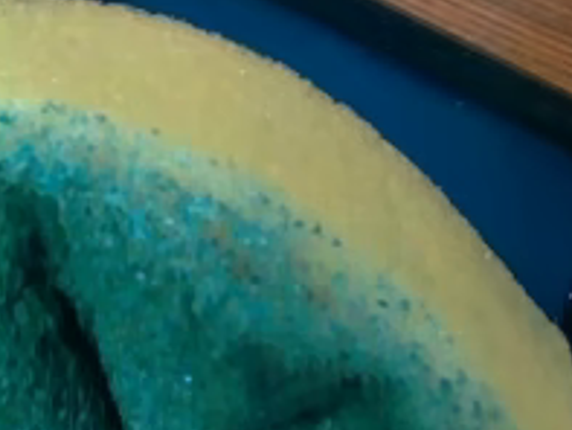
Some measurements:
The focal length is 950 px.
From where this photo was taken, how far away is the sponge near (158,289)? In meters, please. about 0.066 m
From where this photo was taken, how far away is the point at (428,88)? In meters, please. about 0.279 m
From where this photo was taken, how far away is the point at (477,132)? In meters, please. about 0.282 m
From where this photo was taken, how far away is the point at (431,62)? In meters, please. about 0.265 m
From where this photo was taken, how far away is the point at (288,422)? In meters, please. about 0.072 m
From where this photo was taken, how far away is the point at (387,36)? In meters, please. about 0.259 m
